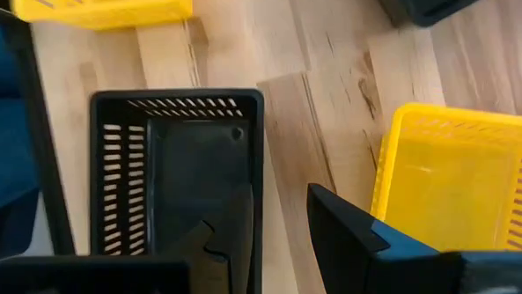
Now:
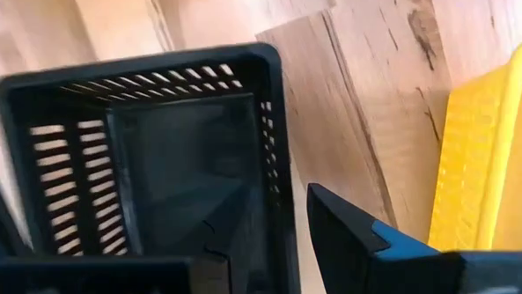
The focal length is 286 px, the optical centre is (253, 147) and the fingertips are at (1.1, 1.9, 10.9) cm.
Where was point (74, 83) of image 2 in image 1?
[137, 99]
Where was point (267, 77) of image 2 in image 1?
[255, 111]
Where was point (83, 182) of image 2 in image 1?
[125, 166]
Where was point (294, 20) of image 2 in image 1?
[283, 77]
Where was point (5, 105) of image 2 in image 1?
[94, 109]
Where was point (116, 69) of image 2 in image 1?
[166, 94]
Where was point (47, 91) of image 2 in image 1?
[119, 103]
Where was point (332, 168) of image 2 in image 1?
[300, 182]
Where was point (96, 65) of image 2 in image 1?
[155, 90]
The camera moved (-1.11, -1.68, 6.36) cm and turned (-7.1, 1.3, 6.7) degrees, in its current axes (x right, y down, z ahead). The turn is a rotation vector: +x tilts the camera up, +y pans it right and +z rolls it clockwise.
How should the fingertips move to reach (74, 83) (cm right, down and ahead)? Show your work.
Match in image 1: (137, 99)
Lens distortion: small
With the camera's turn undone = (137, 99) rotated by (7.1, -1.3, -6.7) degrees = (119, 76)
Shift in x = 119 - 74 = 45 px
Pixels from centre = 119 - 253 = -134 px
Depth = (focal length · move right - pixels from centre · move ahead) / shift = (286 · (-1.11) - (-134) · 6.36) / 45 = (-317.46 - (-852.24)) / 45 = 534.78 / 45 = 11.9 cm
Right of the camera = (x - centre x) · depth / focal length = (74 - 253) · 11.9 / 286 = -7.4 cm
Down from the camera = (y - centre y) · depth / focal length = (83 - 147) · 11.9 / 286 = -2.7 cm
From the fingertips = (right, down, depth) - fingertips = (-7.4, -2.7, 11.9) - (1.1, 1.9, 10.9) = (-8.5, -4.6, 1.0) cm
Is that point where the fingertips would close? no
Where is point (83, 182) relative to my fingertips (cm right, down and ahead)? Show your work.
Match in image 1: (125, 166)
Lens distortion: small
With the camera's turn undone = (125, 166) rotated by (7.1, -1.3, -6.7) degrees = (119, 146)
Shift in x = 119 - 83 = 36 px
Pixels from centre = 119 - 253 = -134 px
Depth = (focal length · move right - pixels from centre · move ahead) / shift = (286 · (-1.11) - (-134) · 6.36) / 36 = (-317.46 - (-852.24)) / 36 = 534.78 / 36 = 14.9 cm
Right of the camera ≈ -9.0 cm
Down from the camera ≈ 1.9 cm
From the fingertips = (right, down, depth) - fingertips = (-9.0, 1.9, 14.9) - (1.1, 1.9, 10.9) = (-10.1, 0.0, 4.0) cm
Is that point where the fingertips would close? no
